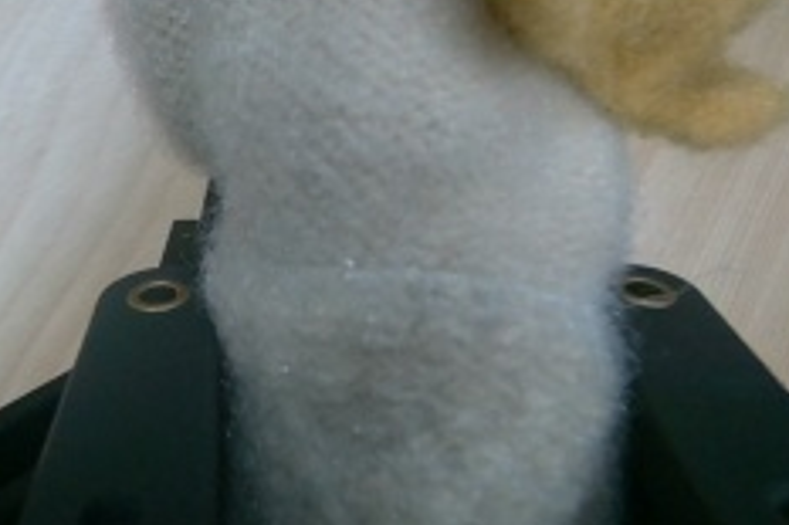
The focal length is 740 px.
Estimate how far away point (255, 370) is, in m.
0.07
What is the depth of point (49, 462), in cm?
5.8
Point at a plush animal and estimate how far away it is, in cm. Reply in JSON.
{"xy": [411, 154], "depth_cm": 6.7}
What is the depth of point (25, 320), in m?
0.21
